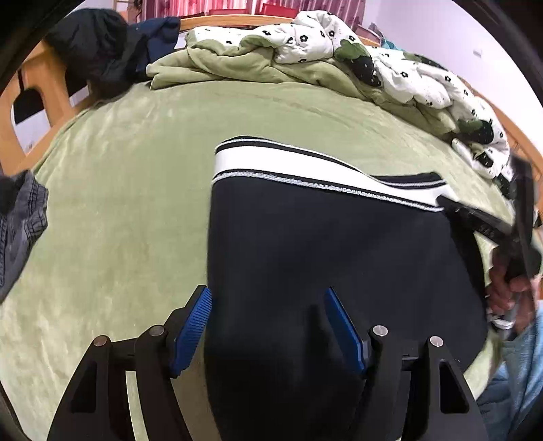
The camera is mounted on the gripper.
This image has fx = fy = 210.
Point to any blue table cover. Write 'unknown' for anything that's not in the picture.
unknown

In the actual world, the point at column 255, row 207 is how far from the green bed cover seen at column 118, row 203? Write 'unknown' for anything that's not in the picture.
18.3 centimeters

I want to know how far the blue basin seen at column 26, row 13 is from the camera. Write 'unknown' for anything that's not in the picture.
unknown

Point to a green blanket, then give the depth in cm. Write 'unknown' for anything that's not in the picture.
column 221, row 64, 43.9 centimeters

